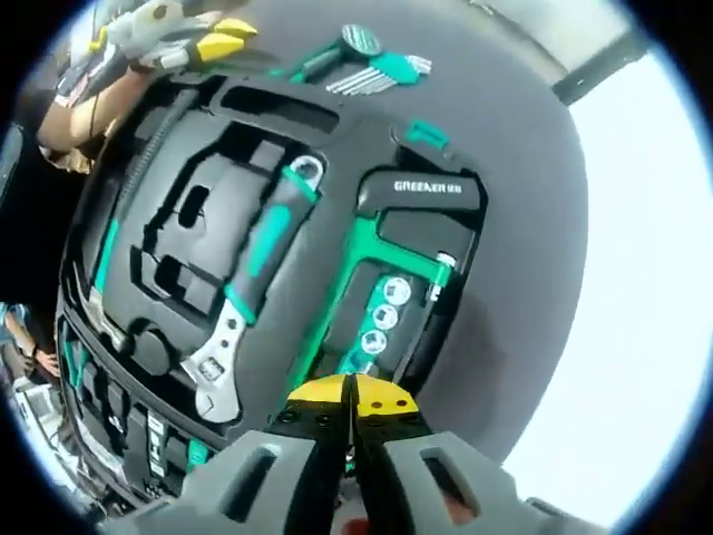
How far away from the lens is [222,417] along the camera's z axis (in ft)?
0.403

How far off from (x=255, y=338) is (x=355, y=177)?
119 millimetres

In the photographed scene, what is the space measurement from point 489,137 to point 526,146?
0.244 feet

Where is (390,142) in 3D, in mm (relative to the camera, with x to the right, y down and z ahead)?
(26, -88, 150)

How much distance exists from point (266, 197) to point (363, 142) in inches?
2.97

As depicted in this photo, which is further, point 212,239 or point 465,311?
point 465,311

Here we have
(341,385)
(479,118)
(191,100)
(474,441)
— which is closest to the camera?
(341,385)

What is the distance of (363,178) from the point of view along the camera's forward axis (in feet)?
0.481

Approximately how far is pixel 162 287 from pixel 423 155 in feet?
0.710

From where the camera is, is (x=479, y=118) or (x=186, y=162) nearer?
(x=186, y=162)

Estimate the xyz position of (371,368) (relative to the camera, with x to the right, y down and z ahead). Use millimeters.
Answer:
(11, 66, 143)

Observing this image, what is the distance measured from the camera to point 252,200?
0.134 metres

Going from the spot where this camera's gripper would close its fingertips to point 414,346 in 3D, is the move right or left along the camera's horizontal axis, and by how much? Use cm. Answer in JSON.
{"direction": "right", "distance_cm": 3.0}

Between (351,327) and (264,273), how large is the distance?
2.44 inches

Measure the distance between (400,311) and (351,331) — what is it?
0.110 feet

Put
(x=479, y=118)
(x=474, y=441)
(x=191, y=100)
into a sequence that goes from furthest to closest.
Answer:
1. (x=479, y=118)
2. (x=474, y=441)
3. (x=191, y=100)

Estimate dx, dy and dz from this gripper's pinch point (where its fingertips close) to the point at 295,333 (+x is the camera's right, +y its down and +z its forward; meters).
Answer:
(-0.046, -0.015, 0.007)

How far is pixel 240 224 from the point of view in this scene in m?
0.132

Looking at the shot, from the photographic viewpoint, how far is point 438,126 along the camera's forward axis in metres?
0.196

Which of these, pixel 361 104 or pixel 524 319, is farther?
pixel 524 319

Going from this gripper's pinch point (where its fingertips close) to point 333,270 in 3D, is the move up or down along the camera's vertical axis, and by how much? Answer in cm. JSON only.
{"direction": "up", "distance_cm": 5.3}

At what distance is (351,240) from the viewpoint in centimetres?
14.6

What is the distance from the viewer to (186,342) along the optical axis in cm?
12.2

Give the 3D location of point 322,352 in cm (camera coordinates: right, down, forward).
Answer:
(-2.0, 5.6, 14.4)

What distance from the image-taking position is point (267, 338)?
0.433 feet

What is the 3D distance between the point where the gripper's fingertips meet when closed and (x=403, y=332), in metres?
0.031

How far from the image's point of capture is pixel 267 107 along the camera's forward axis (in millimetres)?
142
